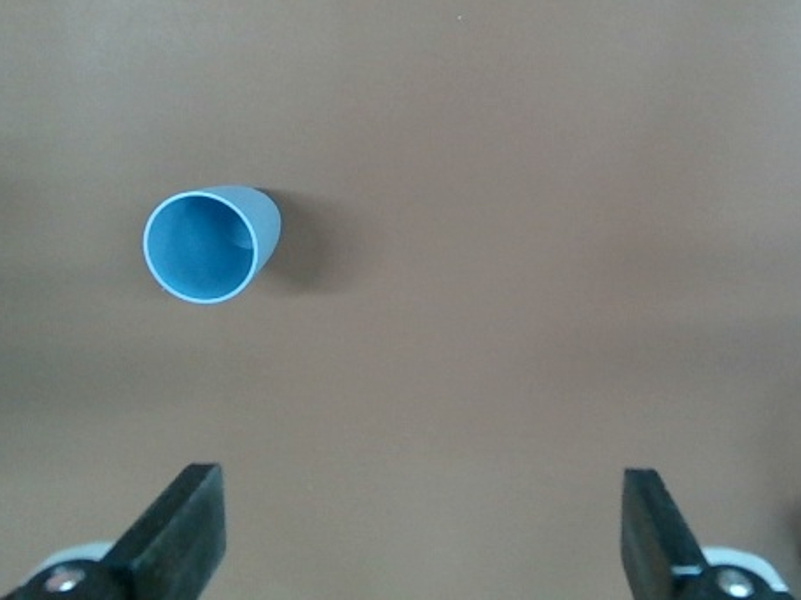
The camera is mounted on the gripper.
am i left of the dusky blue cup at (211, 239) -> nope
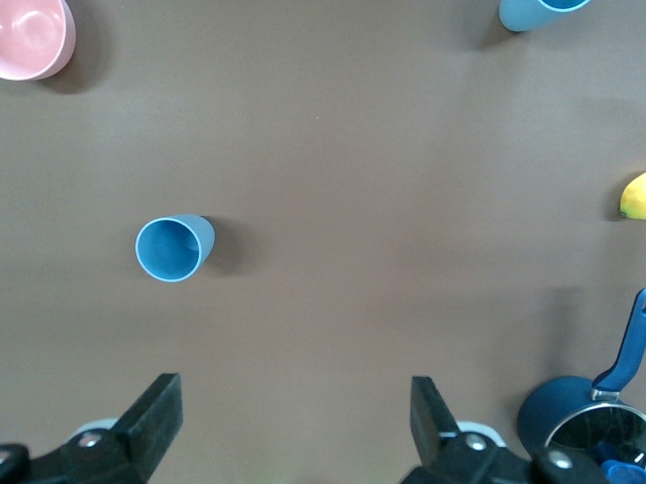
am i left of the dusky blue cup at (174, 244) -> nope
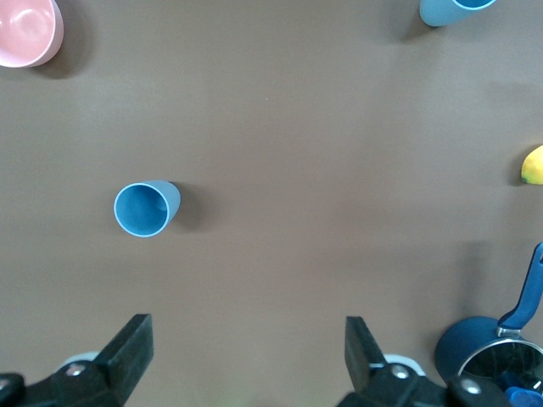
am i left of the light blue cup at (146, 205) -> nope
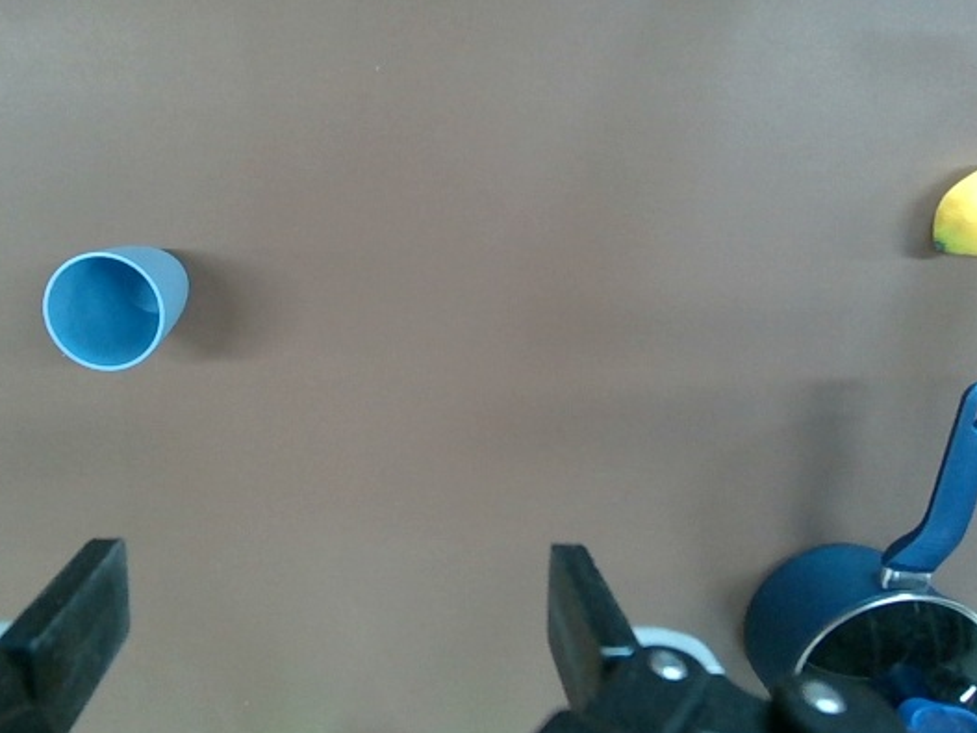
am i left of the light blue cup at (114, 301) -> nope
